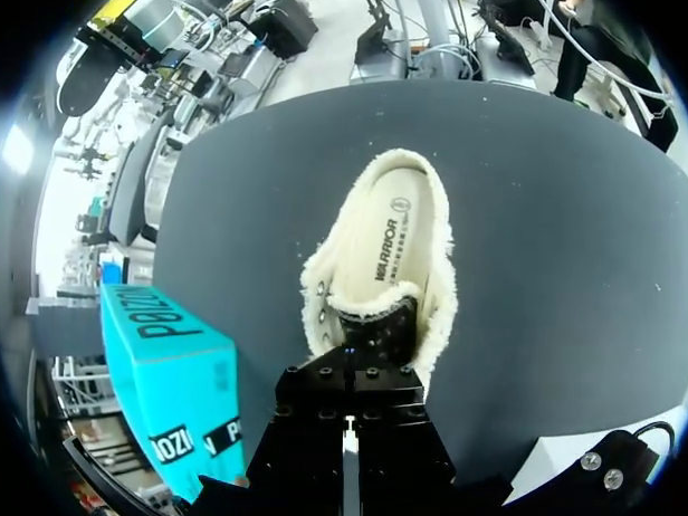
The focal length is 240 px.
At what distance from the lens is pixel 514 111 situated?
168 millimetres

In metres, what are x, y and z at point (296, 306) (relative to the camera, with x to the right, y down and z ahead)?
(-0.052, 0.053, 0.252)

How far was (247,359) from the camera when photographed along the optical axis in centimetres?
27.8

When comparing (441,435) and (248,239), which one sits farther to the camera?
(248,239)

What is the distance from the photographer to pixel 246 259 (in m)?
0.295

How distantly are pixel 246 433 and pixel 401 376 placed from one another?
1.141ft

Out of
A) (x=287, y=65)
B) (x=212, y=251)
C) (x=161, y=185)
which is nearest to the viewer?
(x=212, y=251)

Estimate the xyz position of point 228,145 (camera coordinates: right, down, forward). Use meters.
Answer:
(-0.213, -0.207, 0.362)

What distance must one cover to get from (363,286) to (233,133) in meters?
0.380

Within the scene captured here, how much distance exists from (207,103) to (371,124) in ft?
7.262

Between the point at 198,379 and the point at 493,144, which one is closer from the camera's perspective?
the point at 493,144

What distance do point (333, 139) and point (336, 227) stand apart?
156 mm

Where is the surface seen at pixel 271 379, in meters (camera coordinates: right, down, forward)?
(-0.090, 0.150, 0.257)

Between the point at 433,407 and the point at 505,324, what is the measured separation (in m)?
0.100

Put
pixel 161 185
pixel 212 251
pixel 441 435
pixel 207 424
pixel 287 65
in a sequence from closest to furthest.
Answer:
pixel 441 435 → pixel 207 424 → pixel 212 251 → pixel 287 65 → pixel 161 185

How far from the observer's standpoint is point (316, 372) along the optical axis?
3.32 inches

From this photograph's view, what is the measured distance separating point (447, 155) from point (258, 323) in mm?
285

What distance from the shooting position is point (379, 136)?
233mm

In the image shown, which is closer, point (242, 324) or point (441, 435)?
point (441, 435)

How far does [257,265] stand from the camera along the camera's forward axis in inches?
11.20

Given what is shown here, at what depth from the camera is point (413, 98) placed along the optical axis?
0.722 ft

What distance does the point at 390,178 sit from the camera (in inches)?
7.37

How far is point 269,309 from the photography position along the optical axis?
268 millimetres
